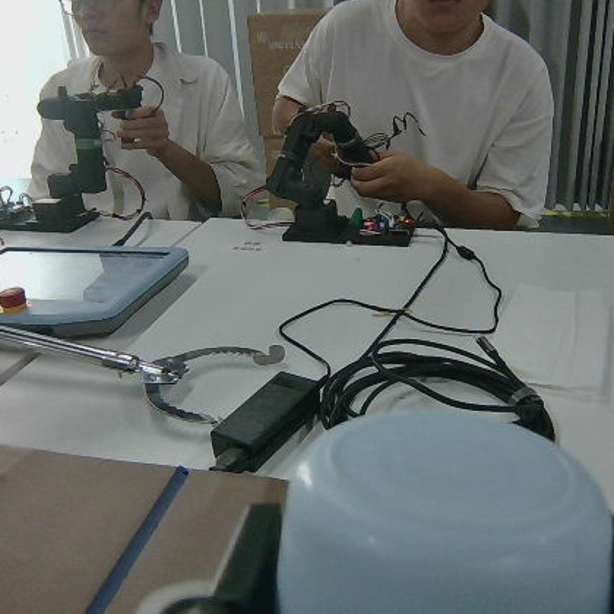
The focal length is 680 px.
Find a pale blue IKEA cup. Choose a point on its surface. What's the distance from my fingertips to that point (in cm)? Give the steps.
Where the fingertips would meet: pixel (424, 534), depth ≈ 16.0 cm
Pale blue IKEA cup: pixel (437, 524), depth ≈ 10.9 cm
Ahead = object depth - fingertip depth = 10.9 - 16.0 = -5.1 cm
Right of the fingertips ≈ -0.2 cm
Down from the fingertips ≈ -2.0 cm
Distance = √(ahead² + right² + down²) = √((-5.1)² + (-0.2)² + (-2.0)²) = 5.5 cm
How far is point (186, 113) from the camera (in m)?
1.455
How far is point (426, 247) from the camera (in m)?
1.011
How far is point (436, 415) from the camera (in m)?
0.145
